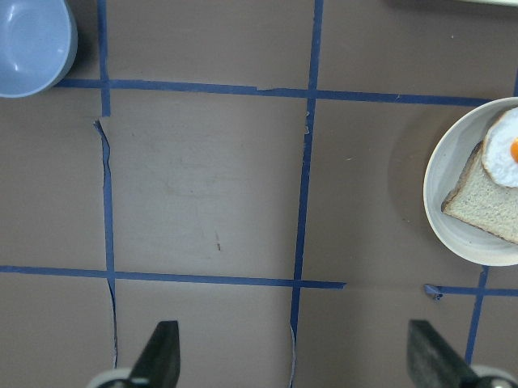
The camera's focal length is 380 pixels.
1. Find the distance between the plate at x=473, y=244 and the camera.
46.6 centimeters from the camera.
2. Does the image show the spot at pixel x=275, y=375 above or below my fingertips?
The spot at pixel x=275, y=375 appears below the fingertips in the image.
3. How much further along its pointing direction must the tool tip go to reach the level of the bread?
29.1 centimeters along the approach axis.
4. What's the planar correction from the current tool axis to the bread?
I'd say 25.4 centimeters to the right and 1.3 centimeters up.
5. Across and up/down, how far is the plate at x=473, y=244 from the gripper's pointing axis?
The in-plane displacement from the gripper axis to the plate at x=473, y=244 amounts to 25.0 centimeters to the right and 3.8 centimeters down.
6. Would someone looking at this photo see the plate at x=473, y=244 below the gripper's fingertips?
No.
